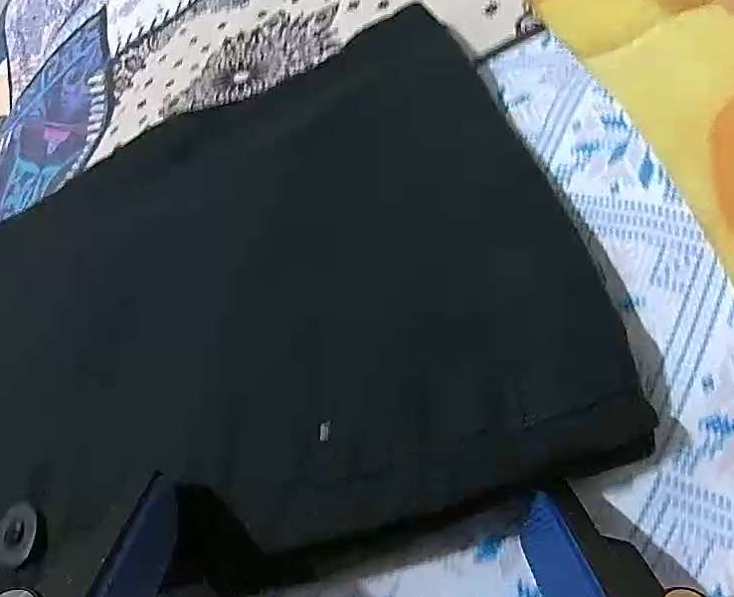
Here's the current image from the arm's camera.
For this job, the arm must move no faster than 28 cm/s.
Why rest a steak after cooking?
Resting lets the juices settle so the meat stays moist when cut.

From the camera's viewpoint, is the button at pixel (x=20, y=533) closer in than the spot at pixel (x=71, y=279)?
yes

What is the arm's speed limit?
The arm's speed limit is 28 cm/s.

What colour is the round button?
The button is black.

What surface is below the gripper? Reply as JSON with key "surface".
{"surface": "patterned fabric"}

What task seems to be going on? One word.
Folding

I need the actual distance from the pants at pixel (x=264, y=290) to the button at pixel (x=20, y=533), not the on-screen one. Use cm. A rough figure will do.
about 9 cm

